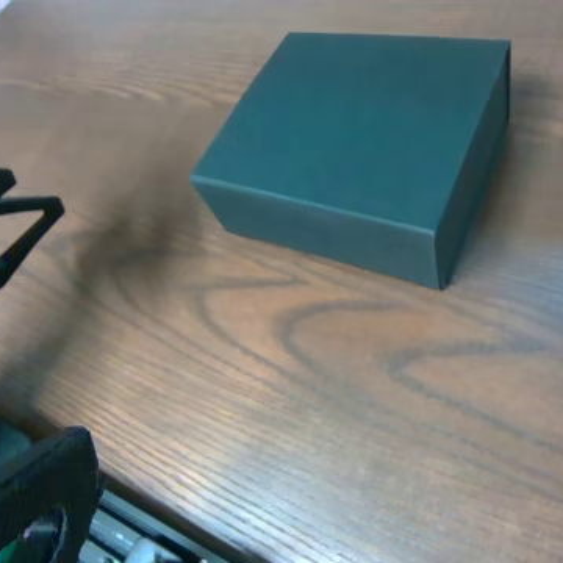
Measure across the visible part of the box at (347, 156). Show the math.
Physical size: about 18.7 cm
Edge pixels: (321, 255), (381, 36)
Apparent size = sqrt((381 - 321)^2 + (255 - 36)^2) = 227 px
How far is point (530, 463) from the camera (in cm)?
31.7
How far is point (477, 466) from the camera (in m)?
0.325
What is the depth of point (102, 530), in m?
0.351
